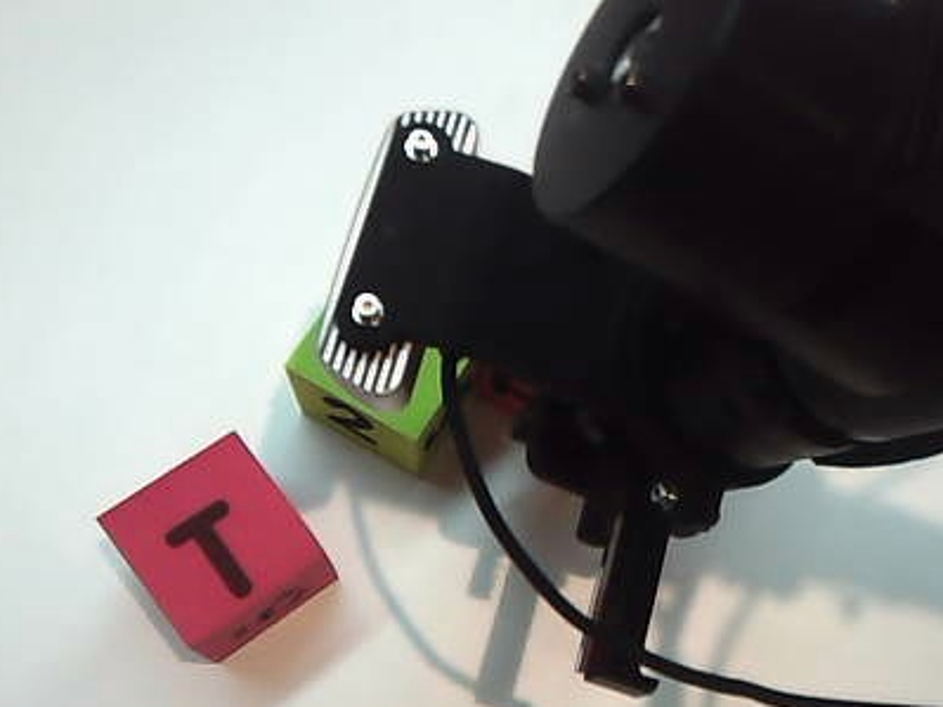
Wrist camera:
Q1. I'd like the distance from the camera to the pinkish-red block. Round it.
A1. 13 inches

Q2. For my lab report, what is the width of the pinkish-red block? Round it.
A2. 2 inches

